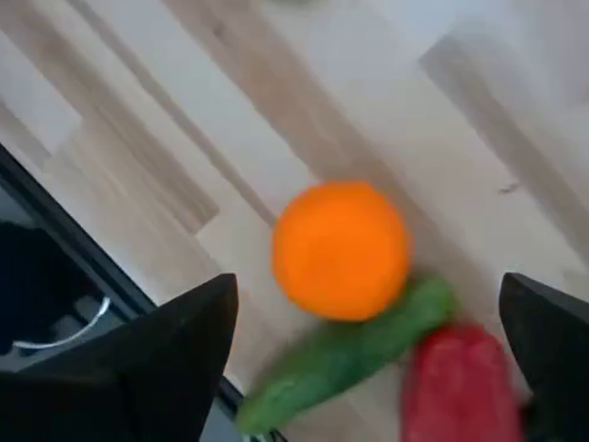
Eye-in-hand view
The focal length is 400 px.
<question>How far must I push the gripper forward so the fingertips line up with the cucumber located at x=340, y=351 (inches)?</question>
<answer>3.9 inches</answer>
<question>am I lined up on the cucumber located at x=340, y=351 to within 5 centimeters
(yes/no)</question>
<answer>No</answer>
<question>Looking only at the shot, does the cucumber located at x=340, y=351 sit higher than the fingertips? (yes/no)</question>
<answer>No</answer>
